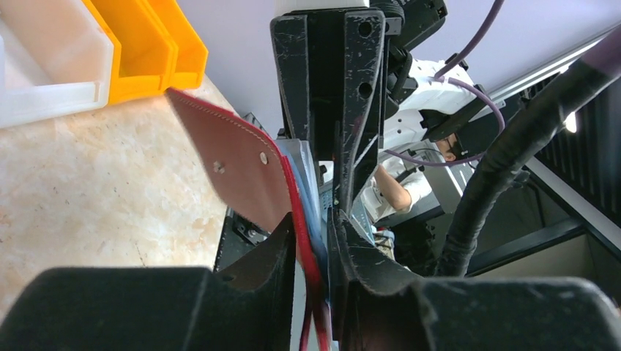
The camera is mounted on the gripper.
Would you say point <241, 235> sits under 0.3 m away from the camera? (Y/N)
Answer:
N
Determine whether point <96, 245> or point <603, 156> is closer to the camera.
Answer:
point <96, 245>
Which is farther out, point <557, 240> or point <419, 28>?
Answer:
point <557, 240>
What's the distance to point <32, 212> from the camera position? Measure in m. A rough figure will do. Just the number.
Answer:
0.25
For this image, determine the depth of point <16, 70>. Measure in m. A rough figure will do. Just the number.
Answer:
0.30
